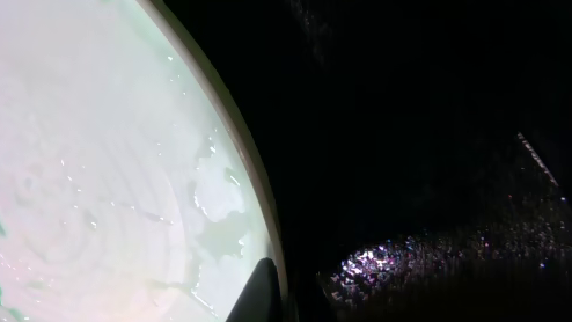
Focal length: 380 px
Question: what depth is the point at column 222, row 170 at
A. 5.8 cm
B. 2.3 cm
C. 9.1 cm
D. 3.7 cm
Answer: C. 9.1 cm

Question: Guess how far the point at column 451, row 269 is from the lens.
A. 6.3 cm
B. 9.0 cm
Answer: B. 9.0 cm

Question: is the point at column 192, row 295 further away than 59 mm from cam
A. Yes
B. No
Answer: A. Yes

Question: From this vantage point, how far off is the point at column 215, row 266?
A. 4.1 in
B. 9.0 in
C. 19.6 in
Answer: A. 4.1 in

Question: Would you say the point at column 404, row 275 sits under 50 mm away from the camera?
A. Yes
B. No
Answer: B. No

